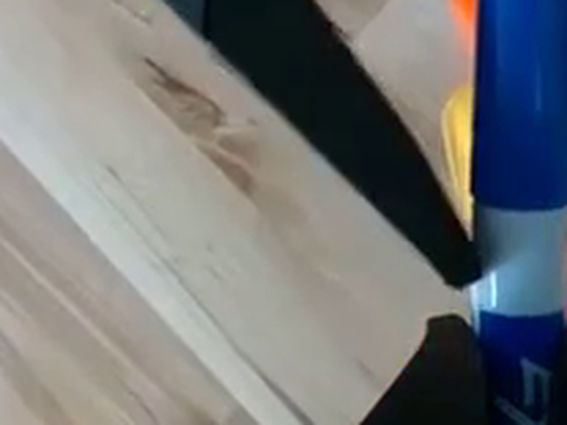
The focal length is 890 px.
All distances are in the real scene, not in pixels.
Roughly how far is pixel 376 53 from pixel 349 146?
5.93 inches

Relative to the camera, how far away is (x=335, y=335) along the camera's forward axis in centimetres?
24.3

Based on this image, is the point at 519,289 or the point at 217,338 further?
the point at 217,338

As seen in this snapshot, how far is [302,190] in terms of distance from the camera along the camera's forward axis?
9.74 inches

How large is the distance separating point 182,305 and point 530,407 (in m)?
0.181

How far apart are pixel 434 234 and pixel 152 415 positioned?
0.192 metres

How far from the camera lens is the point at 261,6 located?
0.090 metres

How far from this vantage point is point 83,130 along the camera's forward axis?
11.08 inches

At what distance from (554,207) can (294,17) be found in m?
0.034

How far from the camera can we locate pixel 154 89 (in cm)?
27.0

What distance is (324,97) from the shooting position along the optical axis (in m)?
0.091

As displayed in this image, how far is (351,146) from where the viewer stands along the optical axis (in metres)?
0.092

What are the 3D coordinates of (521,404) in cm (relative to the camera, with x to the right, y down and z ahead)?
(2.6, 2.1, 9.3)

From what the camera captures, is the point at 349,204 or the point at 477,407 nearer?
the point at 477,407

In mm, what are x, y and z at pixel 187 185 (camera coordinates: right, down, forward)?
(-26, -8, 265)

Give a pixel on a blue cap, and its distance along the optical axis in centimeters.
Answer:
[527, 17], 8.9 centimeters

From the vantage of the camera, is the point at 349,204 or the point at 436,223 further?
the point at 349,204

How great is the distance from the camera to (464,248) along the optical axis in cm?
9.6
